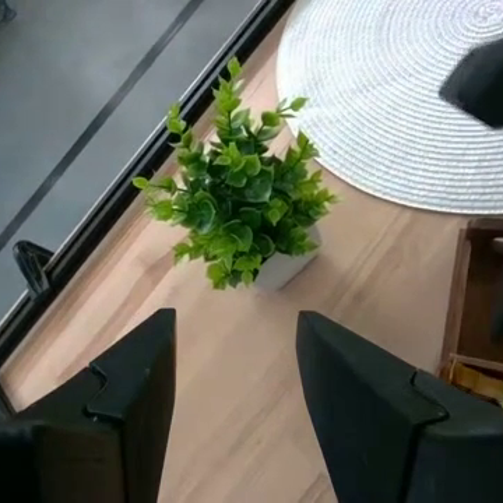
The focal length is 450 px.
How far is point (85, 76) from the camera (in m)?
2.188
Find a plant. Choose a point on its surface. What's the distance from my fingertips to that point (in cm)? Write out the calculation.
Where the fingertips would meet: at (244, 334), depth: about 11.0 cm
Plant: at (241, 196), depth: about 26.4 cm
Forward = object depth - fingertip depth = 26.4 - 11.0 = 15.4 cm
Right of the fingertips: about 1.2 cm
Down from the fingertips: about -5.3 cm
Straight-line distance = sqrt(forward^2 + right^2 + down^2) = sqrt(15.4^2 + 1.2^2 + (-5.3)^2) = 16.3 cm
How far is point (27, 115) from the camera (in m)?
2.279
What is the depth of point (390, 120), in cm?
38.3
